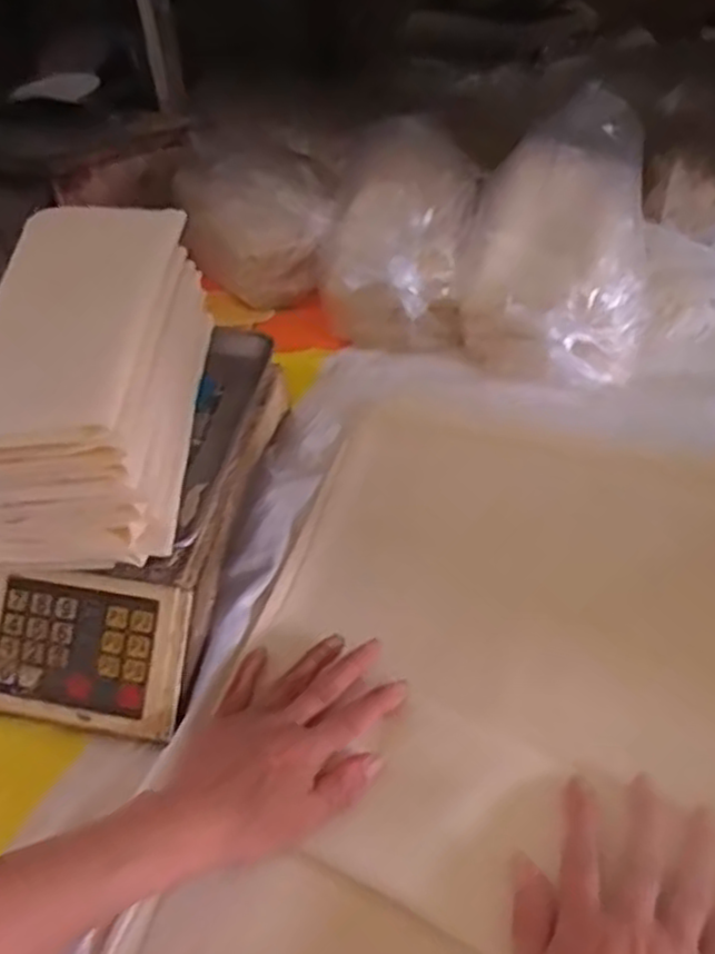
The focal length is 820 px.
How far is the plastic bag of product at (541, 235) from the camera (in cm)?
75.8
